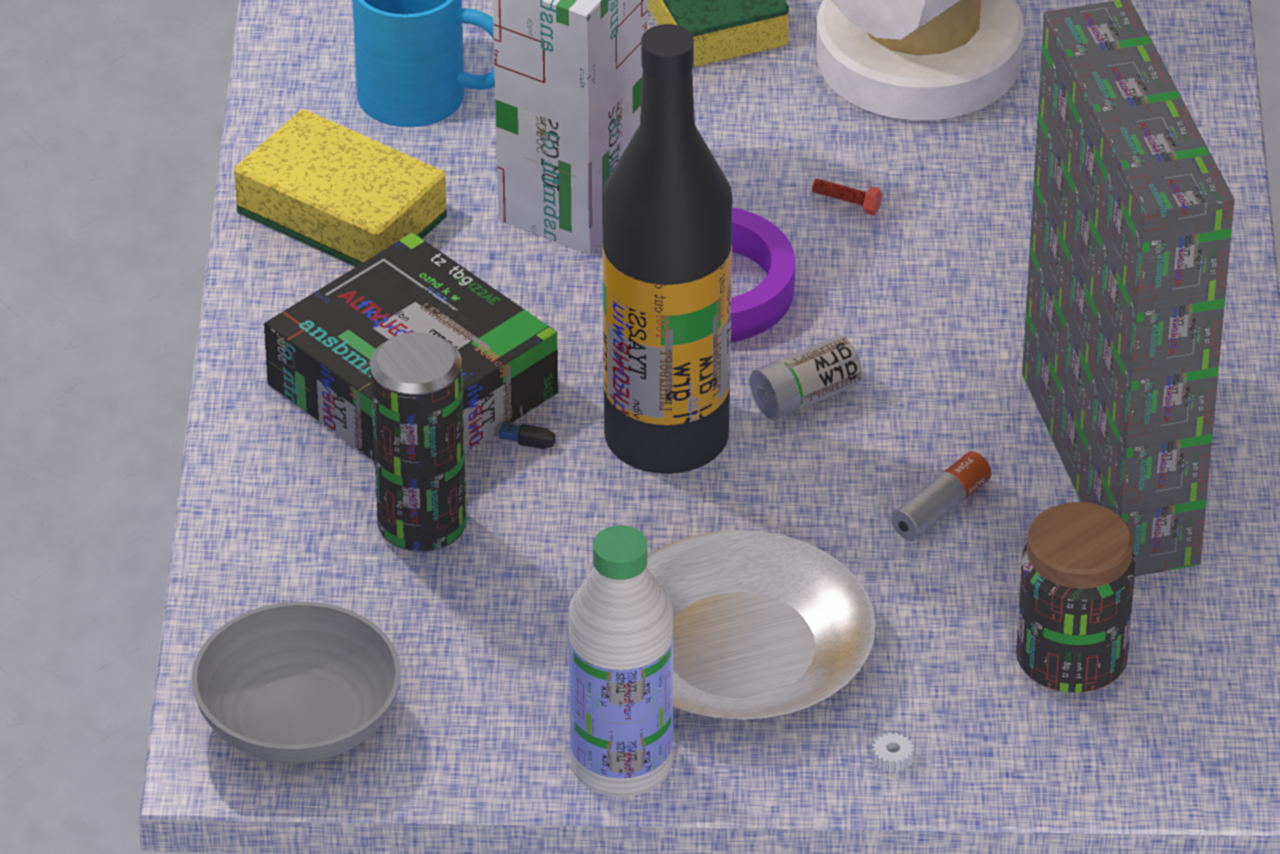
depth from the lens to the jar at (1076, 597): 3.1 m
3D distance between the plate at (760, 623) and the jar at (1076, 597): 0.2 m
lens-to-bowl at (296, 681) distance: 3.1 m
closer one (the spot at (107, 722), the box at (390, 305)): the box at (390, 305)
